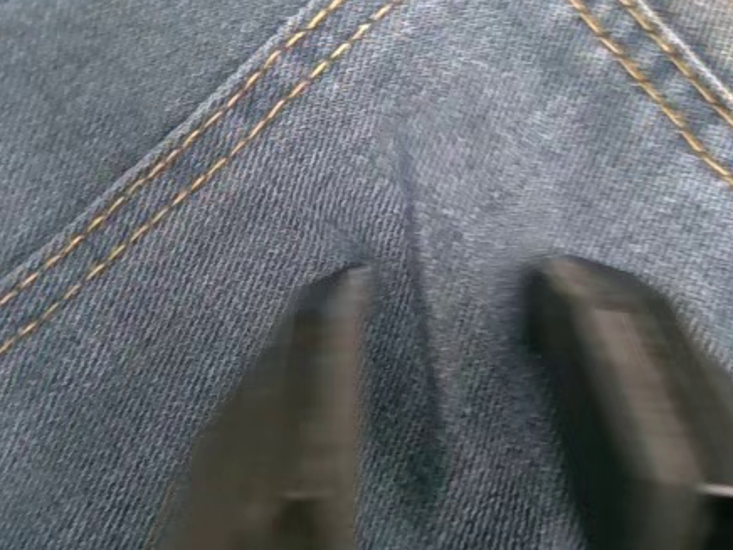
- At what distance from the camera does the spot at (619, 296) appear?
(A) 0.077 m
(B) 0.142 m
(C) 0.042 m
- (A)
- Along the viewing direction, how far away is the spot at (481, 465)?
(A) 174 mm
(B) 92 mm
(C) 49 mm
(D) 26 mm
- (B)
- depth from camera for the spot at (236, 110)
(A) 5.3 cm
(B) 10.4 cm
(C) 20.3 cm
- (B)
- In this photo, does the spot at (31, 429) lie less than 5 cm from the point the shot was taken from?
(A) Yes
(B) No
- (B)
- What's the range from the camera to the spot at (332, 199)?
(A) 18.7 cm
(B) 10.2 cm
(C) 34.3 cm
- (B)
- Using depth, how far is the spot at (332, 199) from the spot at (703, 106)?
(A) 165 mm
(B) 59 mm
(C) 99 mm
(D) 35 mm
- (B)
